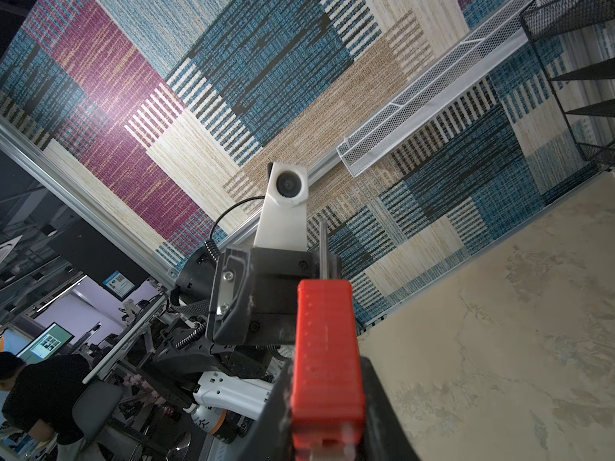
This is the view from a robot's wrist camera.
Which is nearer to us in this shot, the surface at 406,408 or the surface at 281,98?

The surface at 406,408

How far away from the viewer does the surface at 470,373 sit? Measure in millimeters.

439 mm

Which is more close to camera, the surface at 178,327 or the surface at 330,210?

The surface at 178,327

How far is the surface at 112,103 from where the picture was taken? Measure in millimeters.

570 mm

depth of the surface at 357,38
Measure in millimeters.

500 mm

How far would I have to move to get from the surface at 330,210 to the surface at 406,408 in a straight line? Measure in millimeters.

418 mm

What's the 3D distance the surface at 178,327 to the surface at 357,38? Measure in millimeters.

608 mm

